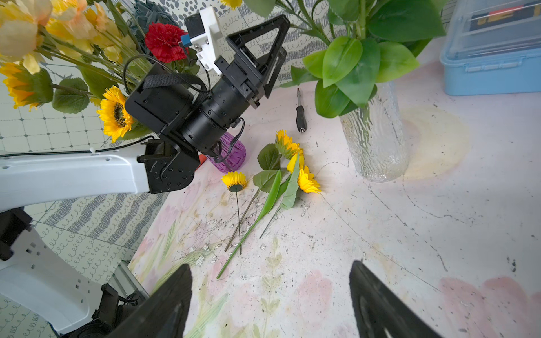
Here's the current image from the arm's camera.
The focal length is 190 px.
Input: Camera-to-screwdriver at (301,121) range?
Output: About 493mm.
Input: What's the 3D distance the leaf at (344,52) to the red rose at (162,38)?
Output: About 299mm.
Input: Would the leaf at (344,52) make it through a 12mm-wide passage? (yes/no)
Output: No.
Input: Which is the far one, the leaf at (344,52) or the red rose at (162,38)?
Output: The red rose.
